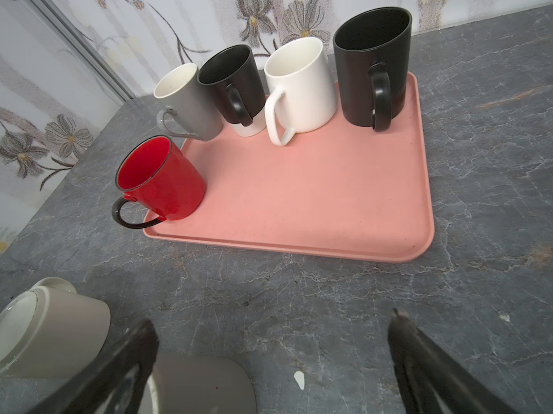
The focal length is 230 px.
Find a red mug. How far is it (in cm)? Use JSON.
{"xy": [157, 178], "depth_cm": 28.6}
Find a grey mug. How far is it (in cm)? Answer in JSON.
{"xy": [183, 95], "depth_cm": 35.3}
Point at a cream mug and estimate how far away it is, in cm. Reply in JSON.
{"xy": [45, 338], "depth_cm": 24.1}
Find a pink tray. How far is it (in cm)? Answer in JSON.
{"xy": [333, 194], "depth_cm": 27.8}
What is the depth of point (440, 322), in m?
0.186
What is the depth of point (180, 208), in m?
0.331
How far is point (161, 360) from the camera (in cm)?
15.7
